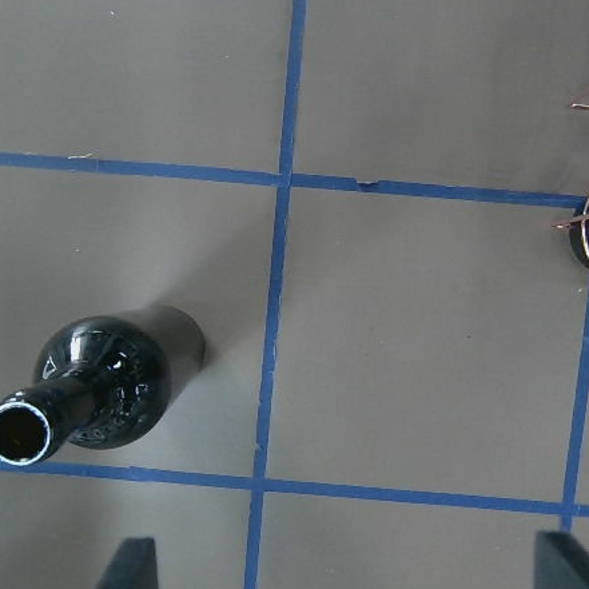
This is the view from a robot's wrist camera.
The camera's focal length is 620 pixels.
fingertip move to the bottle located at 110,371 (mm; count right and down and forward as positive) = (-105, -19, +150)
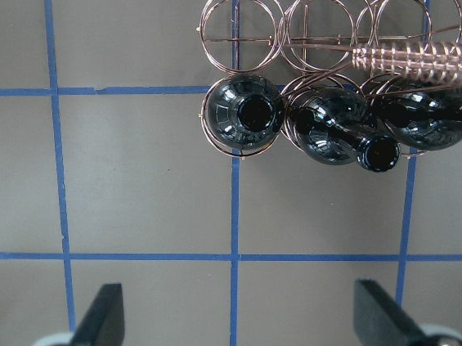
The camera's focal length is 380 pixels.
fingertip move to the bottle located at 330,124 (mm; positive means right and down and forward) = (+91, -65, +166)
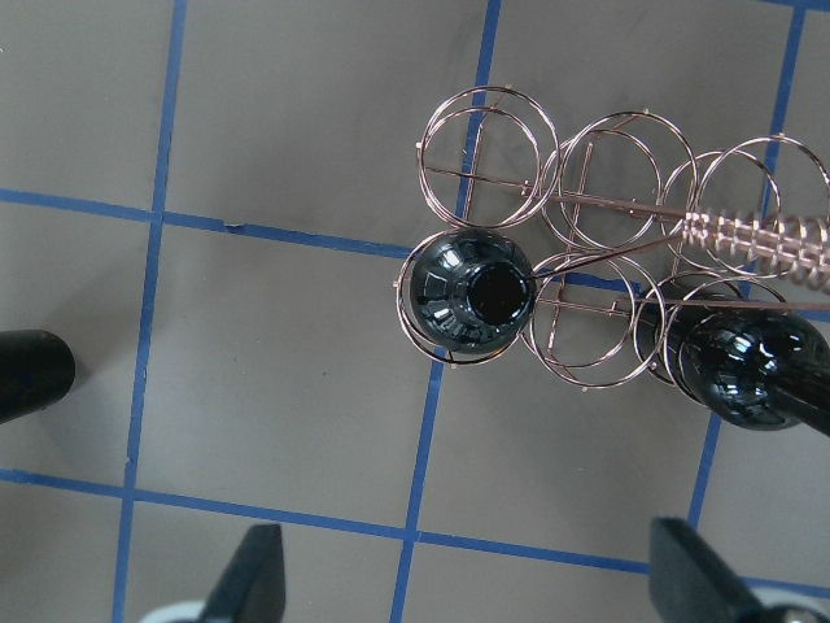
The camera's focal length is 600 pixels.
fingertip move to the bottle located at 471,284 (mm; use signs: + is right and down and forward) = (+9, -62, +85)
